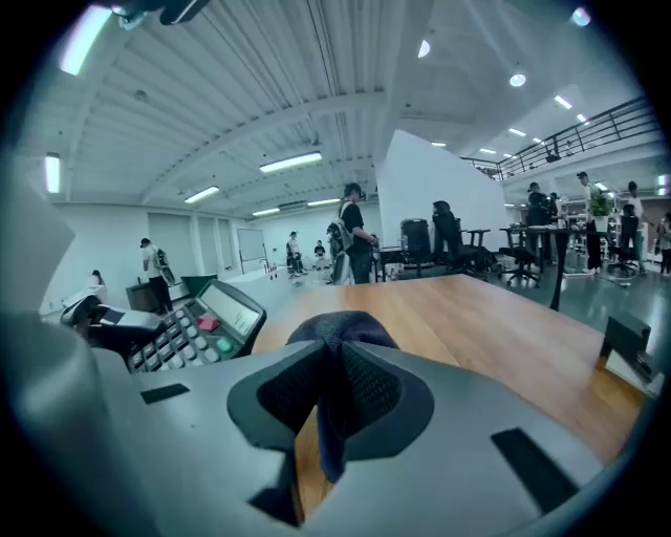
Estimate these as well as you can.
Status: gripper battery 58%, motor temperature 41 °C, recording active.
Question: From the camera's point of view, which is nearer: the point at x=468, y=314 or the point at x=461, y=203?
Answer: the point at x=468, y=314

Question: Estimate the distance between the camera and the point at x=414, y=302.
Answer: approx. 0.57 meters

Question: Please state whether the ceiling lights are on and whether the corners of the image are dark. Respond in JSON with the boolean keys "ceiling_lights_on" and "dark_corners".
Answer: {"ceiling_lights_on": true, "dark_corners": true}

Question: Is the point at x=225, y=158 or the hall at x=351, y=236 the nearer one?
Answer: the hall at x=351, y=236

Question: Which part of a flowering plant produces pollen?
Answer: The anther, part of the stamen.

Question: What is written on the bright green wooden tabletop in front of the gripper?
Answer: The tabletop is brown, not green, and no writing is visible on it.

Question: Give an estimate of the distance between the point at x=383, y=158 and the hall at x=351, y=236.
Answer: approx. 2.25 meters

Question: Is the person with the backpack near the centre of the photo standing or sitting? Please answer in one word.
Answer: Standing

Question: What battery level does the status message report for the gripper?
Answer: 58%

